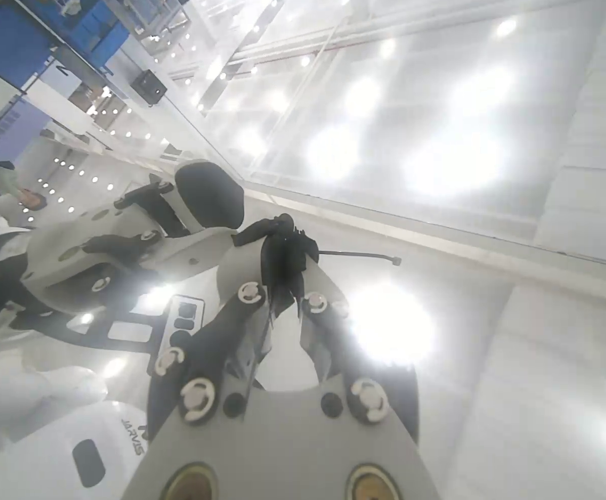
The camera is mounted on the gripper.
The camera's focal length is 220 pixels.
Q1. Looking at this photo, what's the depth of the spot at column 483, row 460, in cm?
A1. About 143.0 centimeters from the camera.

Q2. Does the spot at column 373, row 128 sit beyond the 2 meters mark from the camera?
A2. yes

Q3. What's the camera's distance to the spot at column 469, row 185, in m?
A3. 2.186 meters, roughly.

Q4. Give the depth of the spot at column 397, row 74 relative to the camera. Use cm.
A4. Roughly 323.7 centimeters.

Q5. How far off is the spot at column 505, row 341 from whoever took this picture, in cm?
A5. It's 171.0 centimeters away.

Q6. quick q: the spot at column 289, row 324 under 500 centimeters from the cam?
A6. yes

